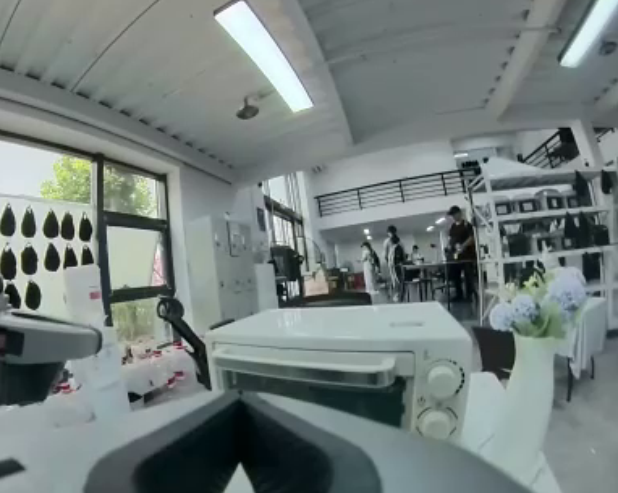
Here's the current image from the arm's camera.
Q1. Report the depth value at the point at column 232, row 256.
A1. 2.78 meters

Q2. For this photo, is the point at column 160, row 57 or the point at column 118, row 172 closer to the camera?
A2. The point at column 160, row 57

Q3. Along the viewing direction, how far away is the point at column 460, row 364?
A3. 0.26 meters

Q4. What depth does the camera see the point at column 245, row 176 at?
A4. 3.80 meters

Q5. What depth would a depth sensor at the camera report for the point at column 54, row 102?
A5. 1.16 meters

Q6. What distance separates the point at column 238, row 149 from the camera?
A6. 3.23 meters

